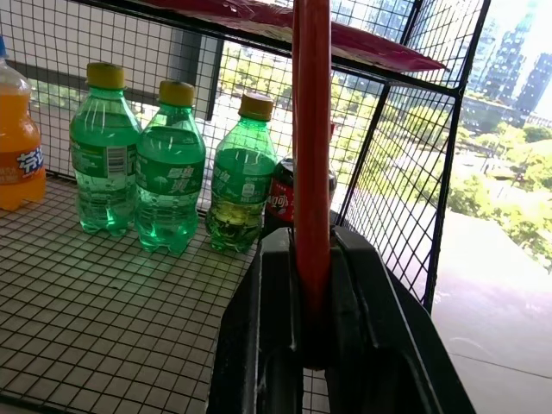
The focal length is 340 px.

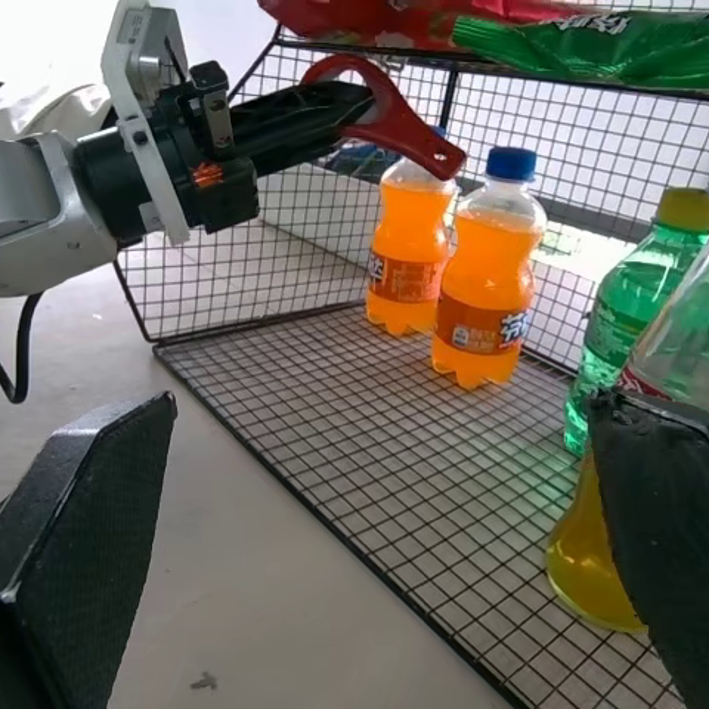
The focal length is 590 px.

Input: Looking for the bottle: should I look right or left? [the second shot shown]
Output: right
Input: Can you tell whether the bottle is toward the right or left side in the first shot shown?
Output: left
